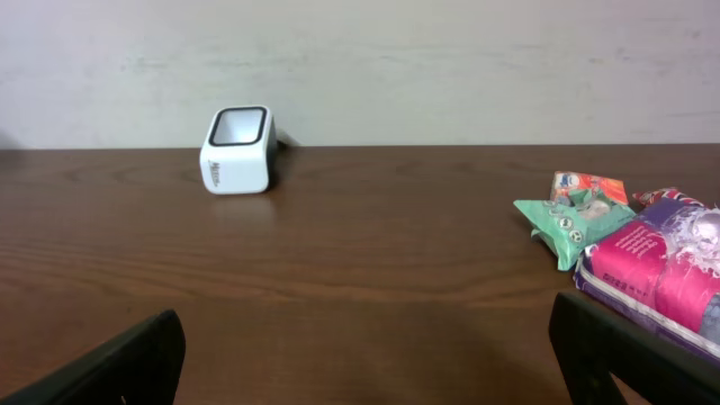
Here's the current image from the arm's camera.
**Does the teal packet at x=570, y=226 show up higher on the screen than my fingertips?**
Yep.

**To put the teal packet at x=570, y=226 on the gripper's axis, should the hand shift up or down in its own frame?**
Down.

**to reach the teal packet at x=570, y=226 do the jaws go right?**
Yep.

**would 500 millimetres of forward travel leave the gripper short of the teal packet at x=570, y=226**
Nope.

